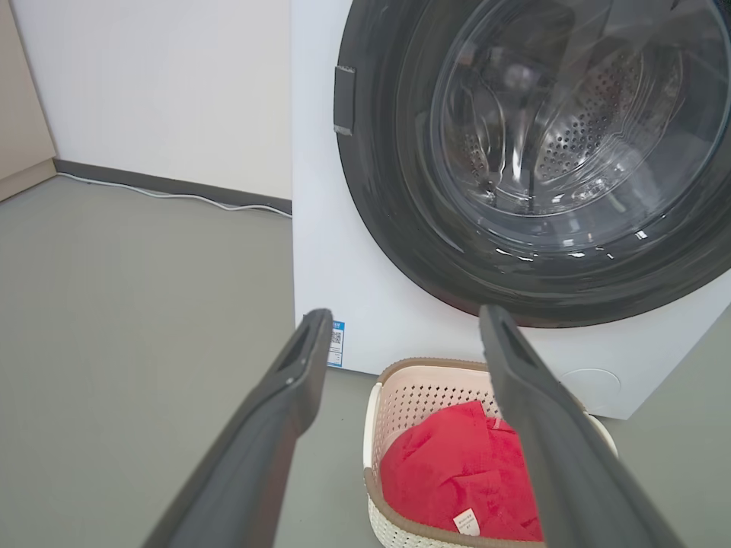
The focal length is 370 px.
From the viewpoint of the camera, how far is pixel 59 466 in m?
0.56

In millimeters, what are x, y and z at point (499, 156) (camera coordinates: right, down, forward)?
(166, -147, 453)

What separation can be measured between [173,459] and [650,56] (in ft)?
2.61

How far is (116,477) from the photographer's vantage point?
549 millimetres

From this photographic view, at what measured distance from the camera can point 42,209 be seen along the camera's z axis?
1149mm

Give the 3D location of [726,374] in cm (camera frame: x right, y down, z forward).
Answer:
(86.9, 24.1, 77.2)

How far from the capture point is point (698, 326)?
48.4 centimetres

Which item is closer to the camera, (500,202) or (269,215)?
(500,202)

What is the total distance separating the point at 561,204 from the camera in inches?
18.16

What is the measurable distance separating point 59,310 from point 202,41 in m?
0.76

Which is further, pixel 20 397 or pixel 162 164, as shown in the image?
pixel 162 164

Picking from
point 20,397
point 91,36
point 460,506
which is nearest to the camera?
point 460,506

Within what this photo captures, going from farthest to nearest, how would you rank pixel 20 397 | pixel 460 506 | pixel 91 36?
pixel 91 36
pixel 20 397
pixel 460 506

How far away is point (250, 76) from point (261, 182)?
31.2cm

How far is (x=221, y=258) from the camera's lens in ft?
3.40

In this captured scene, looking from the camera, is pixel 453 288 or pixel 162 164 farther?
pixel 162 164

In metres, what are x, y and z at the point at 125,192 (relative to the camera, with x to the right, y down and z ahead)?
(-0.764, -0.259, 1.291)

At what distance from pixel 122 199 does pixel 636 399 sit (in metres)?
1.46

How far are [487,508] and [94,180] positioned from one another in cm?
150.3

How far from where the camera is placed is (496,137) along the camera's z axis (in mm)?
442

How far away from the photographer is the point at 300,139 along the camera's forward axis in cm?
47.1

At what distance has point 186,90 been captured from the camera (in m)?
1.15

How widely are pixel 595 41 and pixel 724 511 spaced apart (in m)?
0.74
